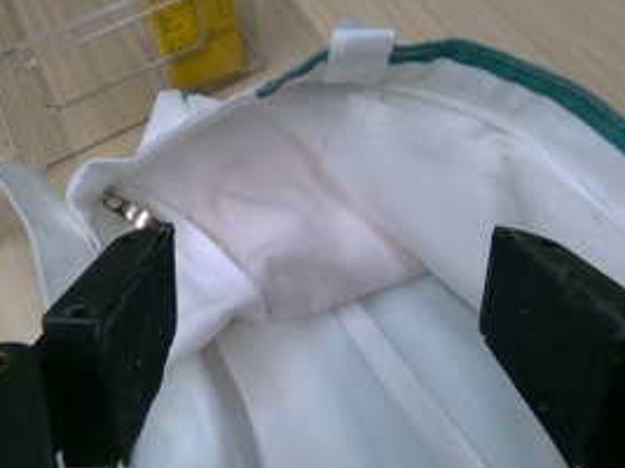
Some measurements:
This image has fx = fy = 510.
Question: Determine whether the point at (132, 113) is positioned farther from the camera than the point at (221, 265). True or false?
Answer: true

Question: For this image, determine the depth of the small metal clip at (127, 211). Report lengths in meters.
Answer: 0.220 meters

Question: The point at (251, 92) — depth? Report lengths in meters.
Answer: 0.193 meters

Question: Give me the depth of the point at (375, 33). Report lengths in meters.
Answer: 0.189 meters

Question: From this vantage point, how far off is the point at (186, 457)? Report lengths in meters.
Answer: 0.191 meters

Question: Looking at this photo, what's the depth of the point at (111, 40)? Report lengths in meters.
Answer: 0.220 meters

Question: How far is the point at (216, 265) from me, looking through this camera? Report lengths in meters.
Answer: 0.203 meters

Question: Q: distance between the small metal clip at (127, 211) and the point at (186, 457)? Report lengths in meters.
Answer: 0.104 meters

